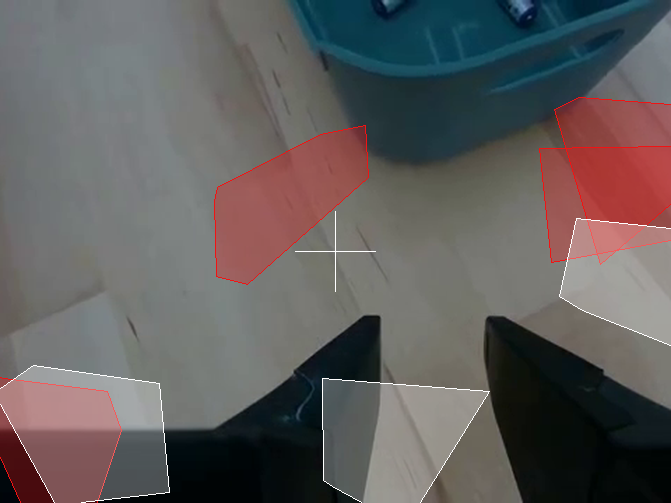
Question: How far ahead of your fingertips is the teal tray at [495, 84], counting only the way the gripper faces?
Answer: 59 mm

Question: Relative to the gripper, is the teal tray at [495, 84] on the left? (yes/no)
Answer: No

